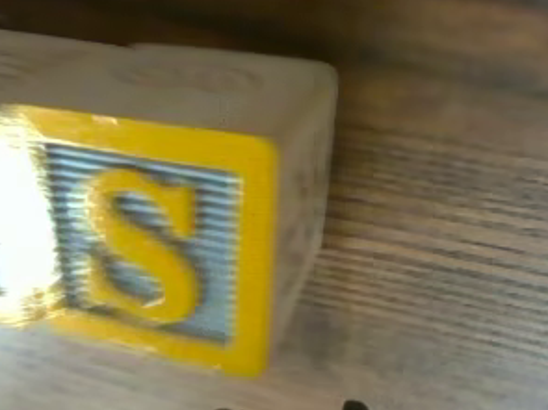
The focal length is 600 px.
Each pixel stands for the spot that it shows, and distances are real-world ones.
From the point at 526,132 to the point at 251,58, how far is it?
38 mm

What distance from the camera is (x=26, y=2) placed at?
90 mm

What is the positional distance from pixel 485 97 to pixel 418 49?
0.011 metres

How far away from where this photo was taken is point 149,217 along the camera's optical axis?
6.3 centimetres

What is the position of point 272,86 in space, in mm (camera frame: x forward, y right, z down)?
(72, 0, -14)

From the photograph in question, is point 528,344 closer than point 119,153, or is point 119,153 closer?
point 119,153

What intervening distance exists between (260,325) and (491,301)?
0.139 ft

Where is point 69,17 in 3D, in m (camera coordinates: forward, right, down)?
(0.089, -0.030, -0.028)

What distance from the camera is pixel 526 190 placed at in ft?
0.271

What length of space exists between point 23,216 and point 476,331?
6.8 centimetres

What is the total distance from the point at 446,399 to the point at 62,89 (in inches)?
3.07

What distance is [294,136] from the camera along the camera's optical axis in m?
0.062

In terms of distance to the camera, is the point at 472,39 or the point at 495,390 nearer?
the point at 472,39

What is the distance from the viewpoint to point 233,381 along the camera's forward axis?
11.3 cm

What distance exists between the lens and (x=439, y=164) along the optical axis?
0.276ft

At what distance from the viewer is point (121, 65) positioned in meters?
0.078

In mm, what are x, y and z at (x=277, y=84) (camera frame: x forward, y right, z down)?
(73, 0, -15)

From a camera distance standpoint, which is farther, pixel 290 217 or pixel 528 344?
pixel 528 344

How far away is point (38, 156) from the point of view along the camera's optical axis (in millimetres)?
64

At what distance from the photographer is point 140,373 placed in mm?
119
